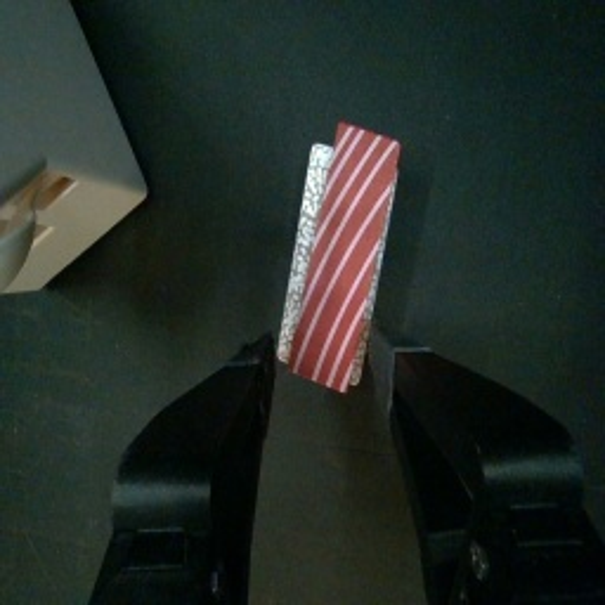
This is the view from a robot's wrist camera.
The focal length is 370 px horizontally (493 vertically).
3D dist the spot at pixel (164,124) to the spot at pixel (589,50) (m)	0.199
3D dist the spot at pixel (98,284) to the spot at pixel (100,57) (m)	0.090
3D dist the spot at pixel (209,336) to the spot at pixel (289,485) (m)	0.069
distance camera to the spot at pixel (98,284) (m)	0.200
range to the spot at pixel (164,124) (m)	0.190
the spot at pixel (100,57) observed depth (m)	0.194
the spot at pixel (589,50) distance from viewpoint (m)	0.160
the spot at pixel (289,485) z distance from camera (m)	0.185
